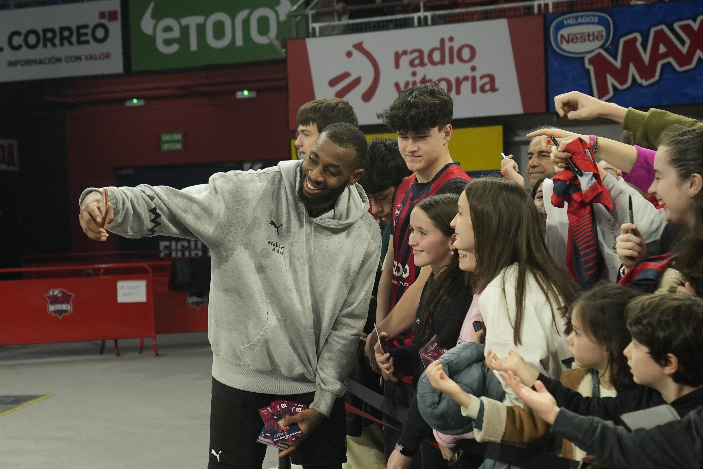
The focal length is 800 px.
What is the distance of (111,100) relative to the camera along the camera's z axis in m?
16.0

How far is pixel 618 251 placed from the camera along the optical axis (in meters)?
2.52

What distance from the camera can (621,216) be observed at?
9.52ft

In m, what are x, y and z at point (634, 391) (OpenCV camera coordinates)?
(0.72, 0.40, 2.03)

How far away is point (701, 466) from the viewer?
5.56 feet

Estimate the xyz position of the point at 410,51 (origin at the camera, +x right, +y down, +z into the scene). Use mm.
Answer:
(709, -2199, 9660)

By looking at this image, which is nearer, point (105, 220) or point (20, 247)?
point (105, 220)

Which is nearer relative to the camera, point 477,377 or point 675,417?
point 675,417

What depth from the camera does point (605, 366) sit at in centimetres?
213

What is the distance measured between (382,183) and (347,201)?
788 millimetres

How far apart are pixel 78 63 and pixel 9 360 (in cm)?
499

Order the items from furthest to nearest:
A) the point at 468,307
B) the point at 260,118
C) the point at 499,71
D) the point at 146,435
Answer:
the point at 260,118 → the point at 499,71 → the point at 146,435 → the point at 468,307

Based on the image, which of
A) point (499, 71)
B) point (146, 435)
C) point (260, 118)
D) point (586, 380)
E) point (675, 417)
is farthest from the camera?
point (260, 118)

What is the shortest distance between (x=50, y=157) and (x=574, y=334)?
52.2 feet

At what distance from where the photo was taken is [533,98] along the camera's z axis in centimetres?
941

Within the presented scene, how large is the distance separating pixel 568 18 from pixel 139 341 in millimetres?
6730

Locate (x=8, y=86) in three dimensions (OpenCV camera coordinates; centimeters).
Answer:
(-561, -242, 1287)

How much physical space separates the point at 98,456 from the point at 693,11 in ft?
24.8

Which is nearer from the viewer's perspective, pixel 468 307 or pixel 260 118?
pixel 468 307

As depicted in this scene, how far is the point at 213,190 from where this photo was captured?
9.44 feet

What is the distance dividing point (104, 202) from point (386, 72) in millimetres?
7636

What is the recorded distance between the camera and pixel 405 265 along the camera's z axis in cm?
325

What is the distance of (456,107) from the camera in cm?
962
